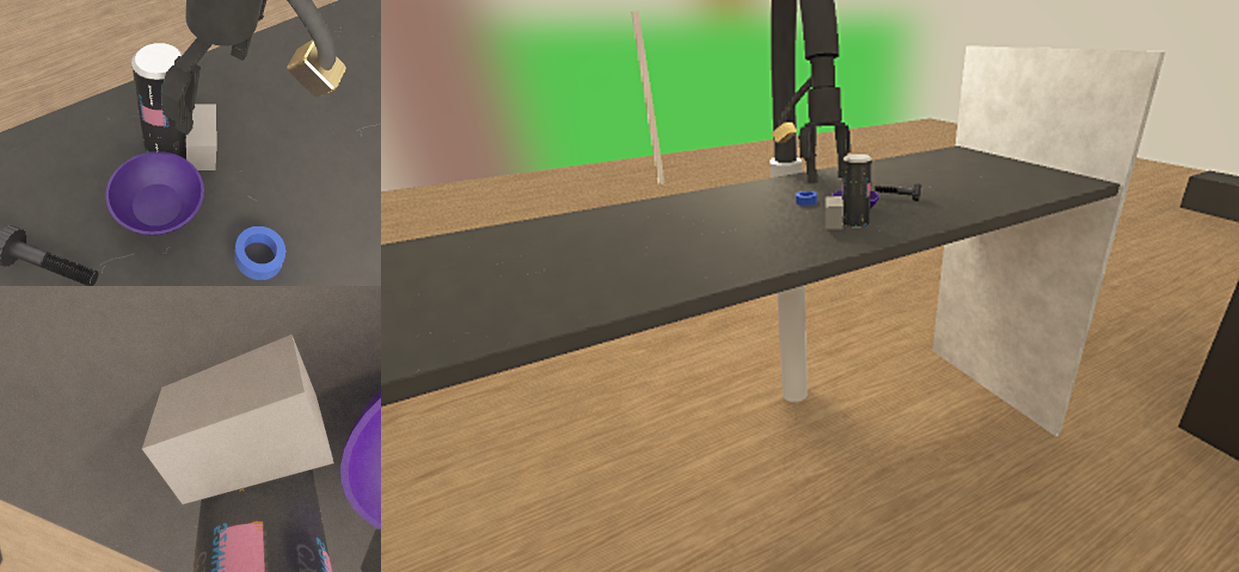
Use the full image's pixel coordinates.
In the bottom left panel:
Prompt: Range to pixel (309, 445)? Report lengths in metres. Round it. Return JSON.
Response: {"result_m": 0.14}

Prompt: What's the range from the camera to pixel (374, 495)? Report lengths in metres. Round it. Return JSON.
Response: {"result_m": 0.18}

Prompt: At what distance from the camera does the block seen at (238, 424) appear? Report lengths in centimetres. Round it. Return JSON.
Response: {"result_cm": 14}

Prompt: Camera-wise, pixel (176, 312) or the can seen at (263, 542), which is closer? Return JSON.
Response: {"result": "can seen at (263, 542)"}

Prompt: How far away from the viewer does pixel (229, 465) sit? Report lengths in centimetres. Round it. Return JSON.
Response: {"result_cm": 15}

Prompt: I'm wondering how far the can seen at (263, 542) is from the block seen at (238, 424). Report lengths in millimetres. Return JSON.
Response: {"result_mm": 41}

